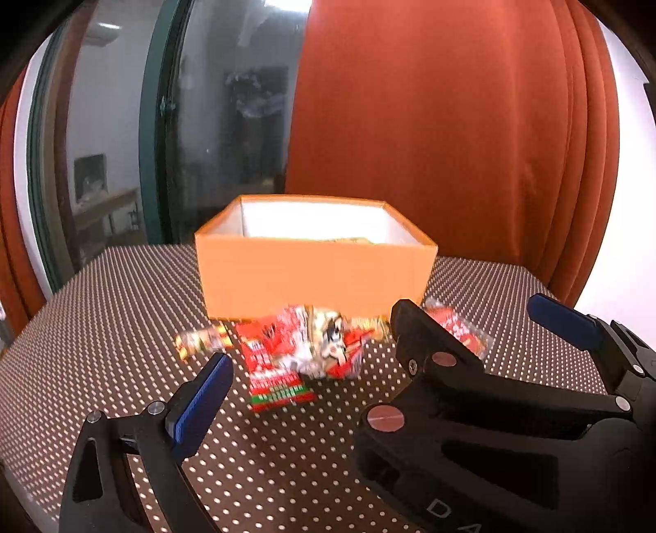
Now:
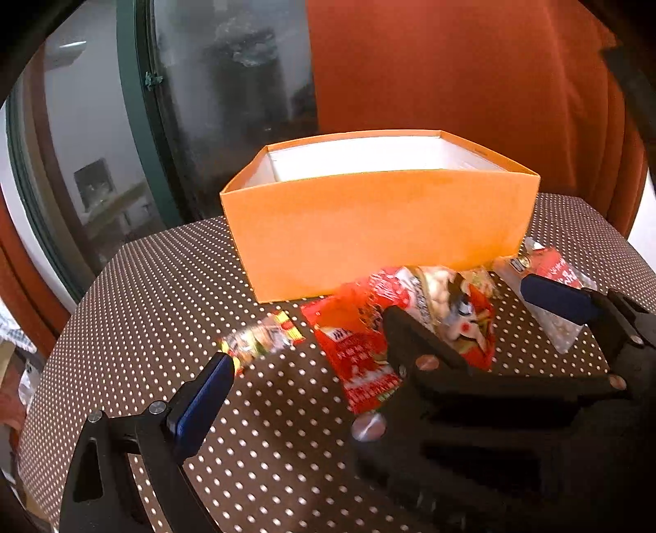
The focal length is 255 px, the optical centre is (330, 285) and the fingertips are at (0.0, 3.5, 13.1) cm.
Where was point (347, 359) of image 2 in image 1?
[256, 361]
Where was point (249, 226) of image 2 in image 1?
[210, 263]
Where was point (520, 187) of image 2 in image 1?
[417, 256]
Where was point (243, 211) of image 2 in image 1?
[208, 252]
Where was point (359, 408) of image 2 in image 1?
[255, 393]
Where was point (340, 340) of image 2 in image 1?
[255, 349]
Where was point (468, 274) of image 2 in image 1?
[364, 319]
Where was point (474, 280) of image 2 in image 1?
[368, 324]
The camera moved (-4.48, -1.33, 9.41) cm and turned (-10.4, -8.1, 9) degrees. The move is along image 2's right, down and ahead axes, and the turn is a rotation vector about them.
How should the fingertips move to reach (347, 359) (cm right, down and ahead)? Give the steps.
Same point in image 1: (256, 361)
Lens distortion: too large to triangulate
Estimated depth ~ 18.6 cm
Right of the camera ~ 1.3 cm
Down from the camera ~ 5.6 cm
Offset = (right, down, depth) - fingertips = (1.3, 5.6, 18.6) - (0.0, 3.5, 13.1) = (1.3, 2.1, 5.5) cm
Between the fingers? no
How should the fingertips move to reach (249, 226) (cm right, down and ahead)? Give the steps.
Same point in image 1: (210, 263)
Lens distortion: small
Without the rotation = (210, 263) rotated by (10.4, 8.1, -9) degrees = (244, 234)
Parallax in y = 234 - 226 = 8 px, too small to triangulate
Estimated depth ~ 20.0 cm
Right of the camera ~ -6.7 cm
Down from the camera ~ -4.8 cm
Offset = (right, down, depth) - fingertips = (-6.7, -4.8, 20.0) - (0.0, 3.5, 13.1) = (-6.7, -8.3, 6.9) cm
Between the fingers? no
